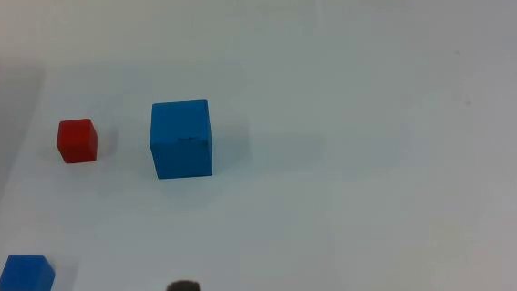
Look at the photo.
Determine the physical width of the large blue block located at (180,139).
Somewhere near 51 mm.

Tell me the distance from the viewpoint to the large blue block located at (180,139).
It's roughly 464 mm from the lens.

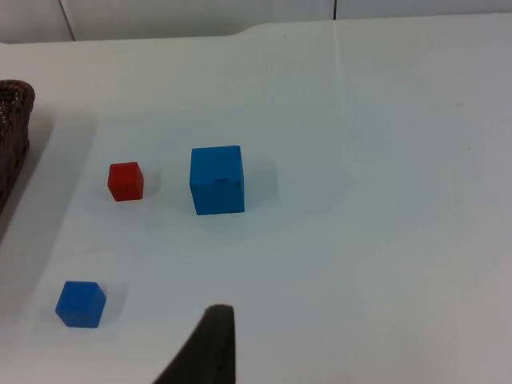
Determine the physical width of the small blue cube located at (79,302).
Somewhere near 40 mm.

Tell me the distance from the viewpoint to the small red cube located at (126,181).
It's roughly 501 mm from the lens.

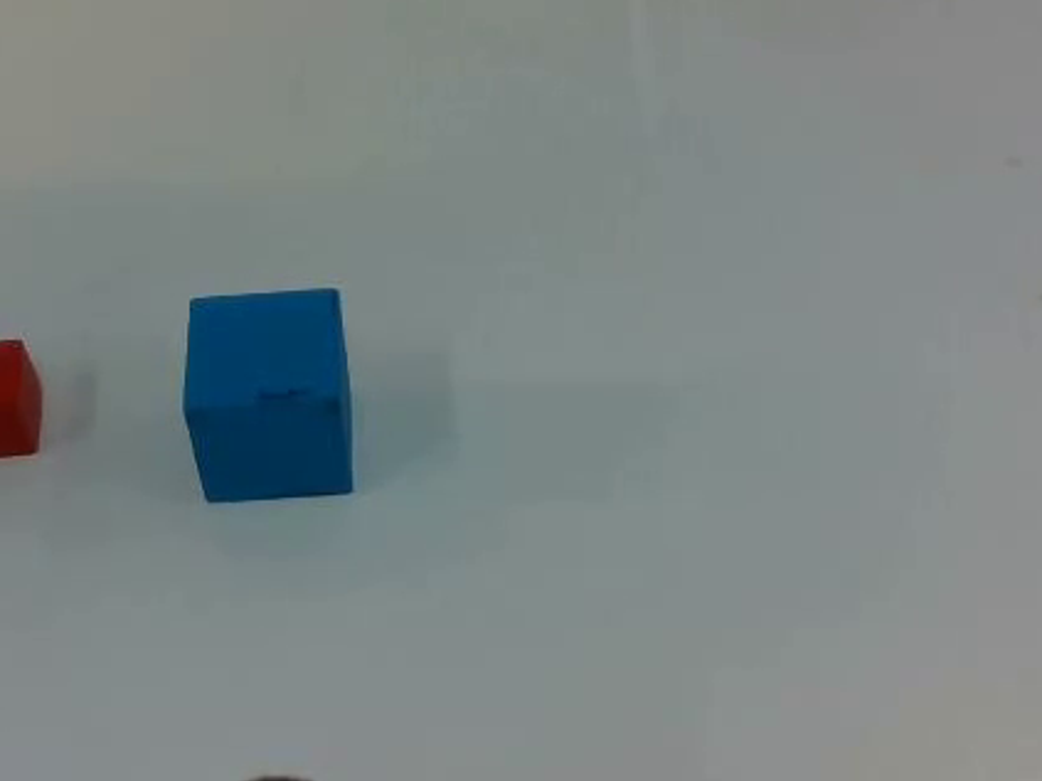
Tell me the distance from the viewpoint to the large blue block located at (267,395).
It's roughly 464 mm from the lens.

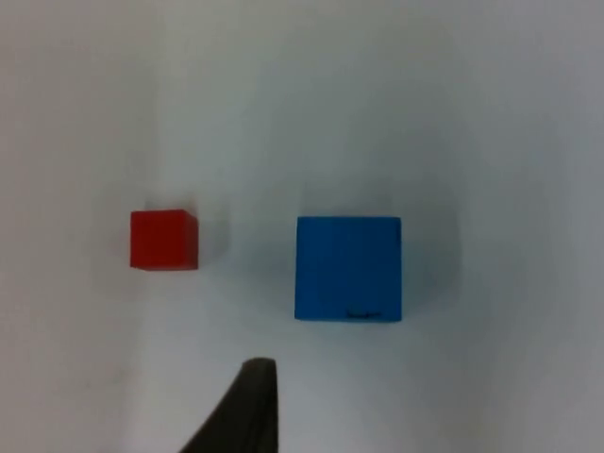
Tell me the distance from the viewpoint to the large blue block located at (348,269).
It's roughly 268 mm from the lens.

